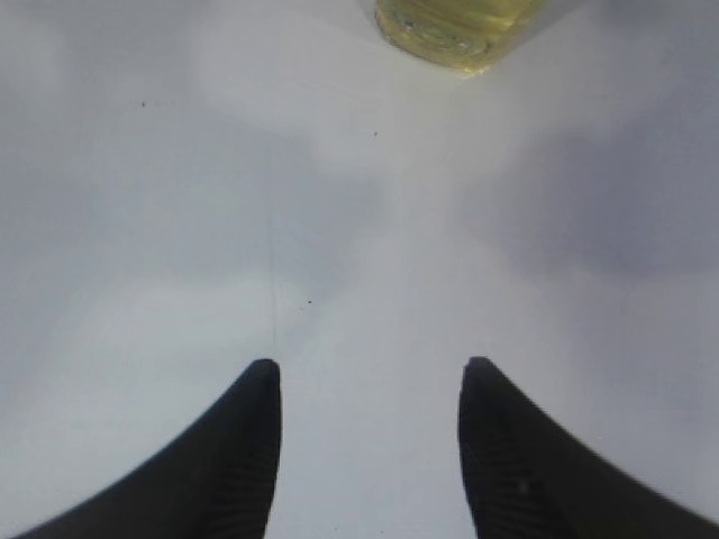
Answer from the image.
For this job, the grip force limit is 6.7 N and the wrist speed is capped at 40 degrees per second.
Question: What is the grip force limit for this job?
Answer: The grip force limit is 6.7 N.

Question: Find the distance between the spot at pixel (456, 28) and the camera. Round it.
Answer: 21cm.

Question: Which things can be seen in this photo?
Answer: A shiny yellowish object, a pale surface and the dark fingers of a gripper can be seen.

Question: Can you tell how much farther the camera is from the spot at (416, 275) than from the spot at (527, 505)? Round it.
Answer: 17cm.

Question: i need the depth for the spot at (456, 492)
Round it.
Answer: 25cm.

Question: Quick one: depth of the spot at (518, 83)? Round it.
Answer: 25cm.

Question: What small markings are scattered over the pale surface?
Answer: A few tiny dark specks are scattered over it.

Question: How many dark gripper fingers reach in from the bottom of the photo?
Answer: Two dark gripper fingers reach in from the bottom.

